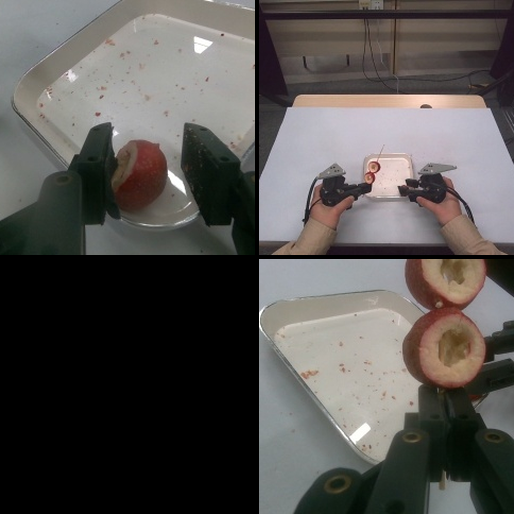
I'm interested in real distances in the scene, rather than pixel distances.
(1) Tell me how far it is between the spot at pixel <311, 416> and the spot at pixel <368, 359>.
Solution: 66 millimeters
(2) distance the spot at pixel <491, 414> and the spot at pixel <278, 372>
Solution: 176 millimeters
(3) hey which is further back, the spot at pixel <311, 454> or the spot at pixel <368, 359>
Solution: the spot at pixel <368, 359>
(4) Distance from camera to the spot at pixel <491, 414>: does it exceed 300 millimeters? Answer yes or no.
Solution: no
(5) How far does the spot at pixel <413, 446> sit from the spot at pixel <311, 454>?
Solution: 88 millimeters
